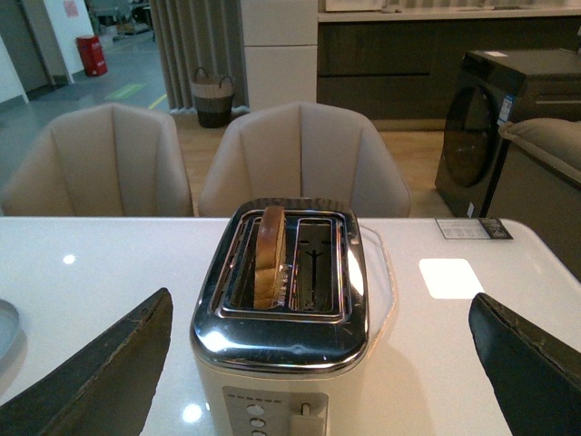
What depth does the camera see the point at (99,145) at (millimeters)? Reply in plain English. In camera coordinates, the point at (99,145) has a depth of 945 mm.
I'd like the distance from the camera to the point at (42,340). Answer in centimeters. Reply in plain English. The distance from the camera to the point at (42,340) is 51.4 cm.
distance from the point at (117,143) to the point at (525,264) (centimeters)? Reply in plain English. Measured in 3D, the distance from the point at (117,143) to the point at (525,264) is 97.3 cm.
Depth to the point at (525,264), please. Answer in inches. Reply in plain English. The z-distance from the camera to the point at (525,264) is 25.4 in.
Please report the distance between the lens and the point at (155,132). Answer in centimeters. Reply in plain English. From where the picture was taken, the point at (155,132) is about 91.2 cm away.
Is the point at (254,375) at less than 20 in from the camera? Yep
